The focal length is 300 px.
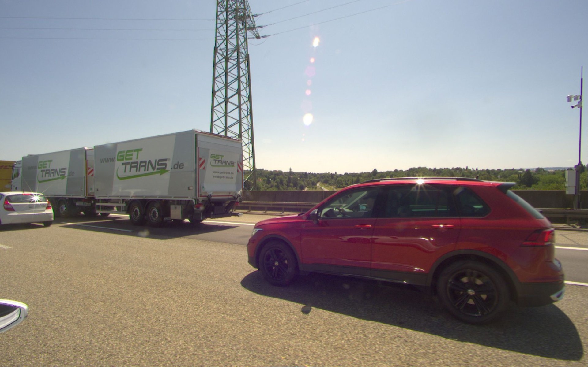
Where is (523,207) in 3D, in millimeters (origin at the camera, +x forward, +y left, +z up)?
(3265, -2491, -191)

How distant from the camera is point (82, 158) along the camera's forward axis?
15.7 metres

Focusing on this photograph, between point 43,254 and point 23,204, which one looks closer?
point 43,254

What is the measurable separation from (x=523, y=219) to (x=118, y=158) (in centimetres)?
1488

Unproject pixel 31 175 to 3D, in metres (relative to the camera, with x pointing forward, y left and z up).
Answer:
(18.97, 16.59, 0.86)

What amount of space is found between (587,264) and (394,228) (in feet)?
17.5

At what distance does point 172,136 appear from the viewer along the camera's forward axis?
11.7m

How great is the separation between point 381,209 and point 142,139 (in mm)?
11650

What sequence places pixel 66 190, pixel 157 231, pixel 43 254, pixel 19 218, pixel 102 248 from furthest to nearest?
pixel 66 190
pixel 19 218
pixel 157 231
pixel 102 248
pixel 43 254

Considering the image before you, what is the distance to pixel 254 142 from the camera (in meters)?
57.2

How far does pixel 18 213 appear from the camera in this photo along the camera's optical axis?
1200 centimetres

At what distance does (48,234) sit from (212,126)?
4459cm

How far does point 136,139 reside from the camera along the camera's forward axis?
12.9 m

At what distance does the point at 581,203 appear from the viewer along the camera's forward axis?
39.2 feet

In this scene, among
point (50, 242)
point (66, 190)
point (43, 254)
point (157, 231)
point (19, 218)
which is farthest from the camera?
point (66, 190)

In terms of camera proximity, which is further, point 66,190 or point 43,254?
point 66,190

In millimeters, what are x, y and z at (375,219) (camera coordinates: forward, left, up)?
(3994, -1071, -387)

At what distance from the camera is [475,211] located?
11.6 feet

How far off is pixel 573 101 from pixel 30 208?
22262 mm

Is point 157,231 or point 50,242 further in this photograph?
point 157,231

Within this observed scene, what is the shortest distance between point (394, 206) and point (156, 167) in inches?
425

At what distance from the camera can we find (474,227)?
11.2ft

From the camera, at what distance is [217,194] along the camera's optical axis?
11926mm
